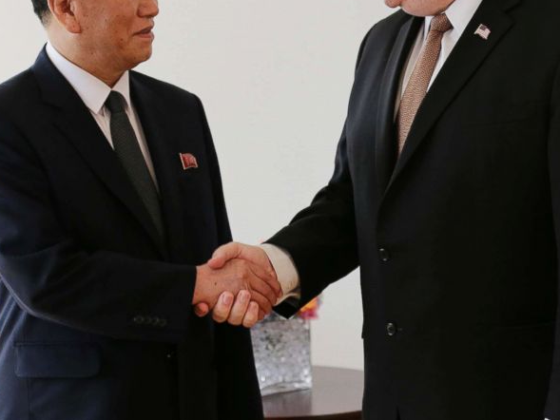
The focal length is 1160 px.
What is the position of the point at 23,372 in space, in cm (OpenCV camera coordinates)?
(-44, 28, 203)

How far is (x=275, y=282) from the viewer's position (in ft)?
7.58

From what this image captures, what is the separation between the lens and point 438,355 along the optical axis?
1.87m

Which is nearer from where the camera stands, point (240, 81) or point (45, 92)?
point (45, 92)

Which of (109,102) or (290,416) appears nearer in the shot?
(109,102)

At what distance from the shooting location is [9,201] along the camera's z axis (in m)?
2.01

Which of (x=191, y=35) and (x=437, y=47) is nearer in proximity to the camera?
(x=437, y=47)

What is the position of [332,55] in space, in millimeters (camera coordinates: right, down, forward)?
(174, -517, 3848)

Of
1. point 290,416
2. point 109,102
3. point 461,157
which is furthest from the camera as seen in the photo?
point 290,416

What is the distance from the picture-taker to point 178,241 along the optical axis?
2143 mm

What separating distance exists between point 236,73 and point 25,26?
90 centimetres

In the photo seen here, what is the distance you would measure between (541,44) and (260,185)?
7.56 feet

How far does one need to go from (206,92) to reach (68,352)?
7.21ft

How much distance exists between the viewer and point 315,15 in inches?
152

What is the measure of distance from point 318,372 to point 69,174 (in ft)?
4.95

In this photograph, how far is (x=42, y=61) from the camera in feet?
7.13

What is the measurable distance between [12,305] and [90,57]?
0.48 metres

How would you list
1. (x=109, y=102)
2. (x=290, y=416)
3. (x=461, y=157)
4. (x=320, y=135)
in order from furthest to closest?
1. (x=320, y=135)
2. (x=290, y=416)
3. (x=109, y=102)
4. (x=461, y=157)

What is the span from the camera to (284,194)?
3999 millimetres

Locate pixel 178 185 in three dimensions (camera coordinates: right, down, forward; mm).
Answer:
(-189, -46, 2173)

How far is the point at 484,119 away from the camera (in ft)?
5.96

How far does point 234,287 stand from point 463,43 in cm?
62

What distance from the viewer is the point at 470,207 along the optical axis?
6.01 feet
